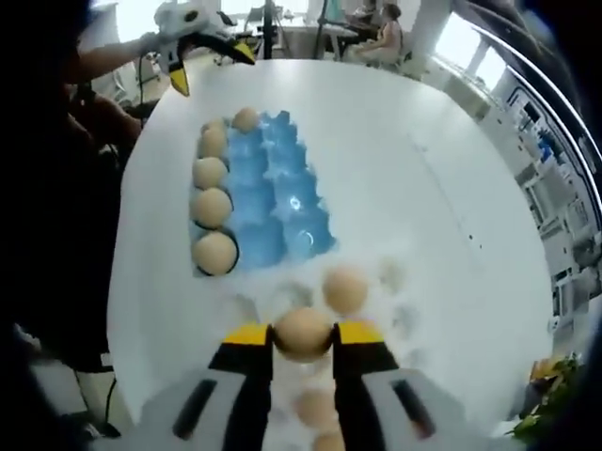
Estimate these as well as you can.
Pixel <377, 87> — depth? 43.5 centimetres
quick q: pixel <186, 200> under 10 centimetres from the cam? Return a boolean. False
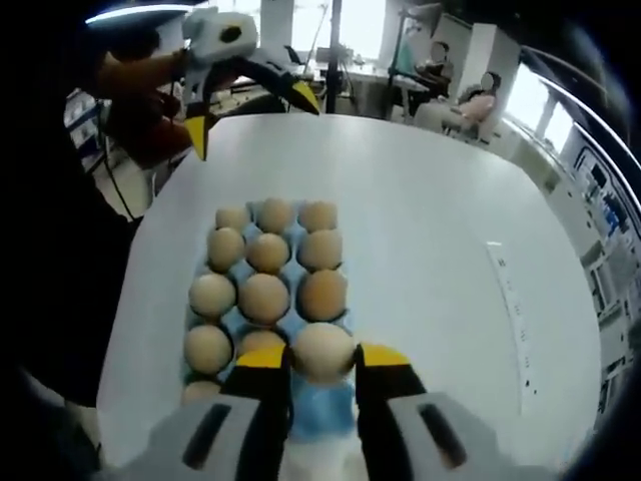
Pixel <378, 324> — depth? 19.3 centimetres
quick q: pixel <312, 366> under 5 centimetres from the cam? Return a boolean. False
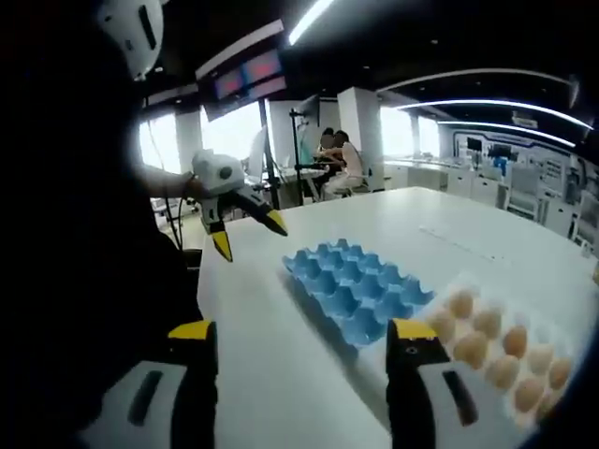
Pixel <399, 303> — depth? 22.0 centimetres
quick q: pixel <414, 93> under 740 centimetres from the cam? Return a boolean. True
